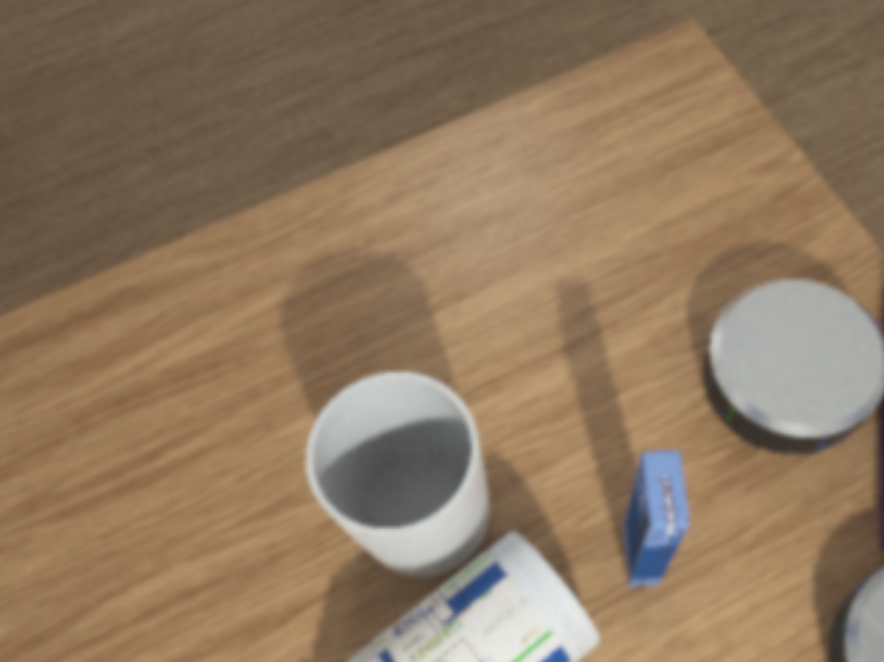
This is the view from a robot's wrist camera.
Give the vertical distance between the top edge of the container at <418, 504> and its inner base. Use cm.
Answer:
9 cm.
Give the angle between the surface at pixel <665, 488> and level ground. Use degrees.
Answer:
0°.
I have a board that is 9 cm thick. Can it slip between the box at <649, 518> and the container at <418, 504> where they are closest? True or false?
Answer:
False.
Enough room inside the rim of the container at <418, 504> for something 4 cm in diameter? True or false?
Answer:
True.
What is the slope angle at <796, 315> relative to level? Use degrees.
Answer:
0°.
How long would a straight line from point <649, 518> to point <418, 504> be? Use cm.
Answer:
15 cm.
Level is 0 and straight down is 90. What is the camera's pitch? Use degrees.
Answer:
61°.
